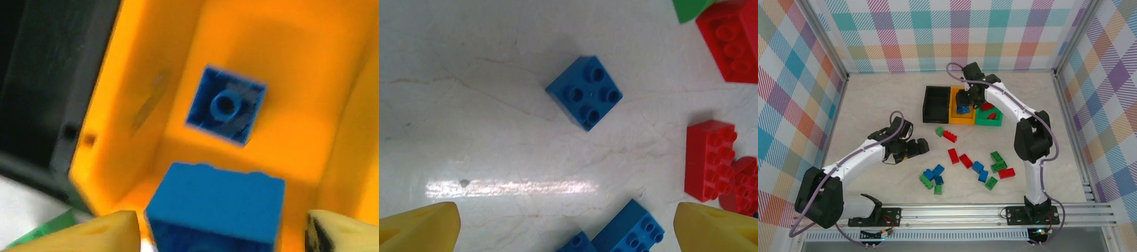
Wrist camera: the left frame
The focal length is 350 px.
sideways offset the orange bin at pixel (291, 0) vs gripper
Right: 4.2 centimeters
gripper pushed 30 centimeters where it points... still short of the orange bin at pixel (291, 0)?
No
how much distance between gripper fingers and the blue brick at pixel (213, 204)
1.2 centimeters
